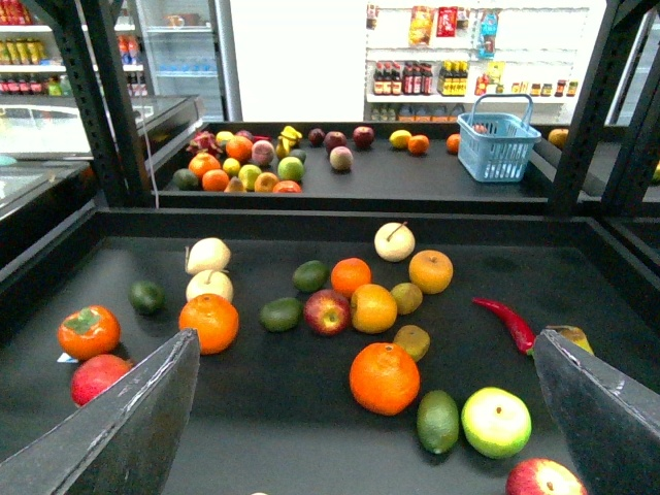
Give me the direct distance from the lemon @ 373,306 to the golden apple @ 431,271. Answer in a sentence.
A straight line from the lemon @ 373,306 to the golden apple @ 431,271 would be 165 millimetres long.
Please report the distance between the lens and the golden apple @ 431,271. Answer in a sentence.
By my estimate, the golden apple @ 431,271 is 785 millimetres from the camera.
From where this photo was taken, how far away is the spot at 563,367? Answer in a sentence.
The spot at 563,367 lies at roughly 88 millimetres from the camera.
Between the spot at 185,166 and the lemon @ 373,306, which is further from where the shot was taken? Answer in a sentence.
Of the two, the lemon @ 373,306 and the spot at 185,166, the farther is the spot at 185,166.
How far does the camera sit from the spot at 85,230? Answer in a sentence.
By my estimate, the spot at 85,230 is 941 millimetres from the camera.
